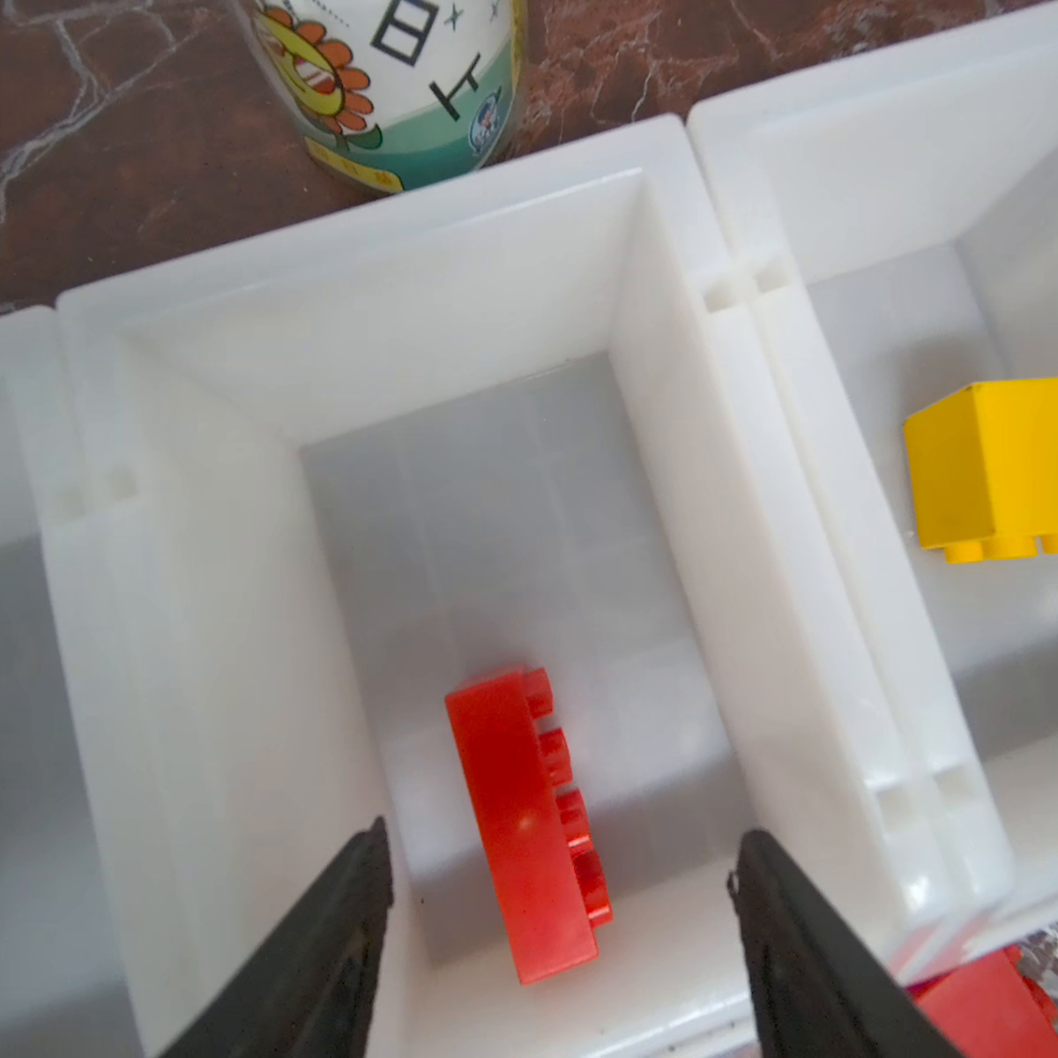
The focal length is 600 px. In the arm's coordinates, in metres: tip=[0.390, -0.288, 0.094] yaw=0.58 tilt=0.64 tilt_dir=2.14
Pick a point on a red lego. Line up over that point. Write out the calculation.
Red lego: pixel (532, 821)
Going straight down, the gripper lands at: (555, 791)
Offset right in the picture ≈ -0.005 m
Offset up in the picture ≈ -0.006 m
Picture right, in the arm's axes = (cos(yaw), sin(yaw)) = (cos(0.58), sin(0.58)) = (0.836, 0.548)
Picture up, in the arm's axes = (-sin(yaw), cos(yaw)) = (-0.548, 0.836)
Move = offset right × picture right + offset up × picture up = -0.005 × (0.836, 0.548) + (-0.006) × (-0.548, 0.836) = (-0.001, -0.008) m
Target = tip + move = (0.390, -0.288) + (-0.001, -0.008) = (0.389, -0.296) m
Distance to move = √((-0.001)² + (-0.008)²) = 0.008 m
Lined up already (within 0.02 m)? 0.008 < 0.02, so yes
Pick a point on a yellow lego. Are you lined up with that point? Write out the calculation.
Yellow lego: pixel (1002, 446)
Going straight down, the gripper lands at: (555, 791)
Offset right in the picture ≈ 0.116 m
Offset up in the picture ≈ 0.078 m
Picture right, in the arm's axes = (cos(yaw), sin(yaw)) = (cos(0.58), sin(0.58)) = (0.836, 0.548)
Picture up, in the arm's axes = (-sin(yaw), cos(yaw)) = (-0.548, 0.836)
Move = offset right × picture right + offset up × picture up = 0.116 × (0.836, 0.548) + 0.078 × (-0.548, 0.836) = (0.054, 0.129) m
Target = tip + move = (0.390, -0.288) + (0.054, 0.129) = (0.444, -0.159) m
Distance to move = √(0.054² + 0.129²) = 0.140 m
Lined up (within 0.02 m)? 0.140 ≥ 0.02, so no
